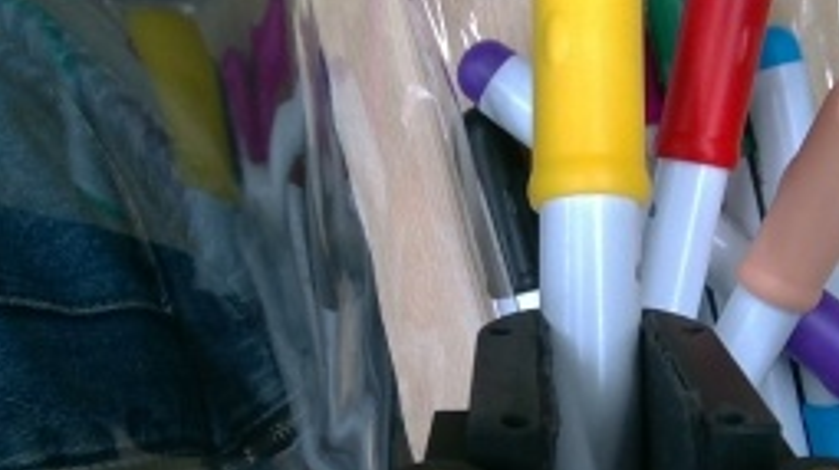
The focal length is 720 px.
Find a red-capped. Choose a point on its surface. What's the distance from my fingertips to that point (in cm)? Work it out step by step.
Where the fingertips would meet: pixel (585, 360), depth ≈ 11.2 cm
Red-capped: pixel (712, 37), depth ≈ 14.0 cm
Ahead = object depth - fingertip depth = 14.0 - 11.2 = 2.8 cm
Right of the fingertips ≈ 2.7 cm
Down from the fingertips ≈ -6.2 cm
Total distance = sqrt(ahead^2 + right^2 + down^2) = sqrt(2.8^2 + 2.7^2 + (-6.2)^2) = 7.3 cm
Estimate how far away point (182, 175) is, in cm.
24.7
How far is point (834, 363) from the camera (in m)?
0.155
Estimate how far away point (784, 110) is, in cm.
16.3
